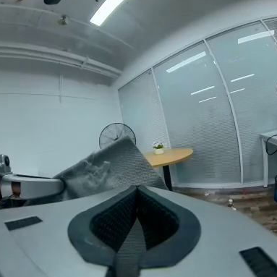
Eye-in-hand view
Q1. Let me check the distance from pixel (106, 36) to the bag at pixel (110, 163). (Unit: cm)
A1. About 310cm.

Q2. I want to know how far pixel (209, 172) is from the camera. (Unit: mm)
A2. Looks like 1532mm.

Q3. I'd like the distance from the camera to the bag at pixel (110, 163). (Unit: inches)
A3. 7in or so.

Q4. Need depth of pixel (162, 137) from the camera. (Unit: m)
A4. The depth is 2.00m.

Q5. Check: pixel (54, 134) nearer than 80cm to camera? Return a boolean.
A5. false

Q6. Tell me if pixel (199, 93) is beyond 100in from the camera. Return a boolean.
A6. false

